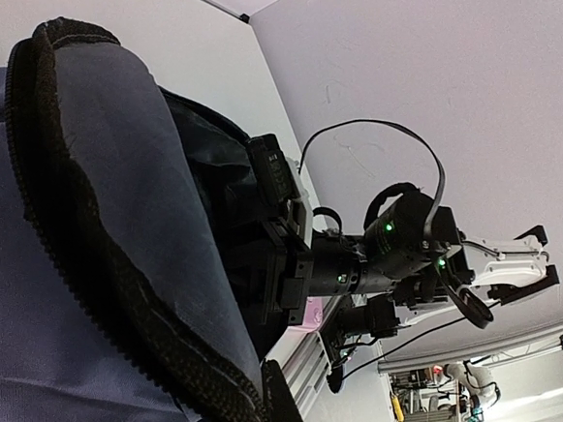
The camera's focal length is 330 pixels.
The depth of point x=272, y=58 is 0.81 m.
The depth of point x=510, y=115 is 0.61 m.
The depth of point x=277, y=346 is 0.49 m.
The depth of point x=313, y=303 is 0.55 m.
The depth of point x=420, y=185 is 0.73 m.
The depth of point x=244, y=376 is 0.08 m.
